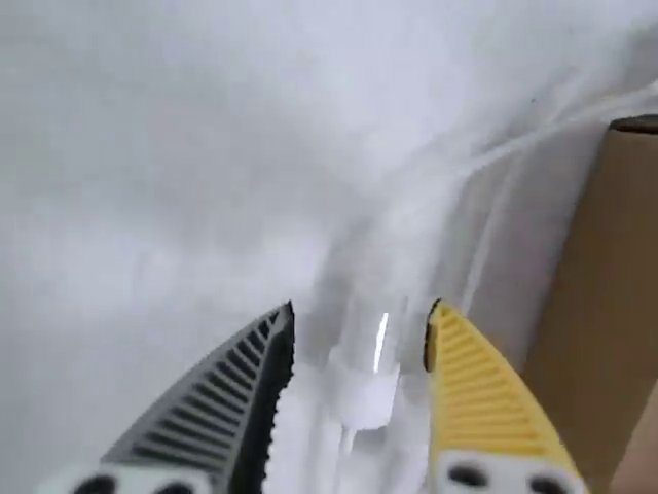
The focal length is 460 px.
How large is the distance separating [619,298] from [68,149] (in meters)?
0.158

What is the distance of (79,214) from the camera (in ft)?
0.447

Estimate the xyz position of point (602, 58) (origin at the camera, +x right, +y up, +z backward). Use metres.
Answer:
(0.080, 0.055, -0.136)

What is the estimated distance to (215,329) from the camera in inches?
5.84

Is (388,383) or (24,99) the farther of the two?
(388,383)

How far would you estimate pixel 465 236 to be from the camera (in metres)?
0.146

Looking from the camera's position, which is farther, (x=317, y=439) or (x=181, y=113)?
(x=317, y=439)

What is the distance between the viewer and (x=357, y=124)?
0.444ft

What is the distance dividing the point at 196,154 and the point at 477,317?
102 millimetres

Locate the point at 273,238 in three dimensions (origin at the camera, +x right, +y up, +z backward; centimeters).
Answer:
(-1.7, 0.3, -14.2)

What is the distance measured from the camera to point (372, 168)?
13.9 cm

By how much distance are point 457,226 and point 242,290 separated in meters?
0.070

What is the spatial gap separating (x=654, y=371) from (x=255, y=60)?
129 mm

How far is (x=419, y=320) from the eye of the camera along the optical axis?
0.153 metres

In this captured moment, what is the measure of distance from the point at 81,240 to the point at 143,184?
2.5 centimetres

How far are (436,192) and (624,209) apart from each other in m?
0.052

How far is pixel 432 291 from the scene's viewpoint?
0.150m

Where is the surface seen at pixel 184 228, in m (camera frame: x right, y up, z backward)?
(-0.044, 0.006, -0.139)

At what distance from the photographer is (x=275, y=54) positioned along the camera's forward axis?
12.9 cm

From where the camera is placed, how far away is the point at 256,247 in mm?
142
